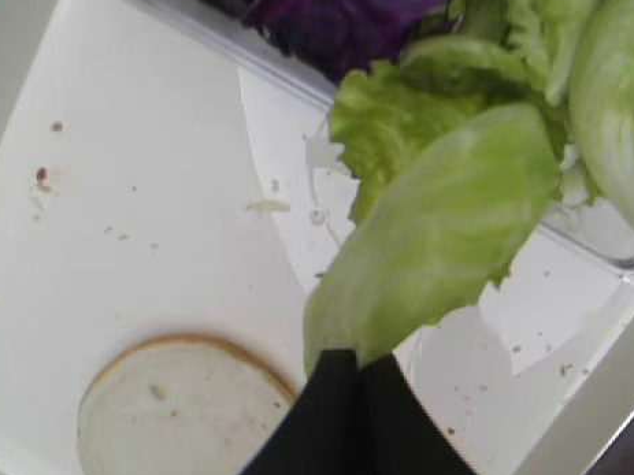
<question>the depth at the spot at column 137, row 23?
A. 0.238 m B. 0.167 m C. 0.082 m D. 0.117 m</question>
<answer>A.</answer>
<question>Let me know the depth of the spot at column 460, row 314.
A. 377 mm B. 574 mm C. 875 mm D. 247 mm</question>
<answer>D.</answer>
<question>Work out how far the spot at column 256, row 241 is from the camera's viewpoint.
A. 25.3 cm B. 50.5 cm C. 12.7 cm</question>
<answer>A.</answer>
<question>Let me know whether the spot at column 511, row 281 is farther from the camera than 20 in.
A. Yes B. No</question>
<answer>B.</answer>
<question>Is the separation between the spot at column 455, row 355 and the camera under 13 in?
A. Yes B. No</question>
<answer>A.</answer>
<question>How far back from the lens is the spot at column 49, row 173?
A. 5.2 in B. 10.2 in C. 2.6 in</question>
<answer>B.</answer>
